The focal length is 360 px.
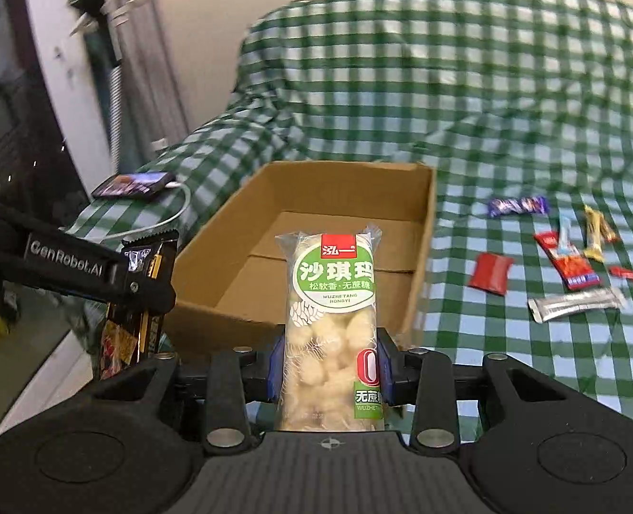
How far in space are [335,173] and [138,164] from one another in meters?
0.697

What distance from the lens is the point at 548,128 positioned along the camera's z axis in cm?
57.0

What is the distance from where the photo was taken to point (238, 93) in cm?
91.8

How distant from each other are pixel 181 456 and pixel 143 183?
1.802ft

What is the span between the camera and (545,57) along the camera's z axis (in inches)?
21.27

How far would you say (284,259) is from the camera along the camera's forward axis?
0.528 metres

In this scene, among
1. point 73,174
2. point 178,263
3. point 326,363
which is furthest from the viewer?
point 73,174

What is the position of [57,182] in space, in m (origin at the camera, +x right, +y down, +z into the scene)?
(-0.920, -0.254, 0.996)

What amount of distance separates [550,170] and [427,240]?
1.422 ft

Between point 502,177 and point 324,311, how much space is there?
62.7 centimetres

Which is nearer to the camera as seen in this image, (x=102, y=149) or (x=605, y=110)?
(x=605, y=110)

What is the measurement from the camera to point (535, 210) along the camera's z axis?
1.775ft

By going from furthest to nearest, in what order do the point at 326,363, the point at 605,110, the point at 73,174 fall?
the point at 73,174, the point at 605,110, the point at 326,363

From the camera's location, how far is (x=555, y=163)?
0.575 meters

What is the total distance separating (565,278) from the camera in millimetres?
417

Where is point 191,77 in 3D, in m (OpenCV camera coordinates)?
(-0.426, -0.601, 1.044)

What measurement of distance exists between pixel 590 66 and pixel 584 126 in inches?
5.47

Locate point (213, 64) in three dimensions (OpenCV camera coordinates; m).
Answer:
(-0.335, -0.614, 0.991)

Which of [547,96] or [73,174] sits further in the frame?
[73,174]

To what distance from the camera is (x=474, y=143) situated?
632 mm

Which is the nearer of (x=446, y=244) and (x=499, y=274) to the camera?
(x=499, y=274)

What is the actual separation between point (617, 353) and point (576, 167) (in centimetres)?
41.7

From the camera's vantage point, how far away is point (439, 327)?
1.356 feet
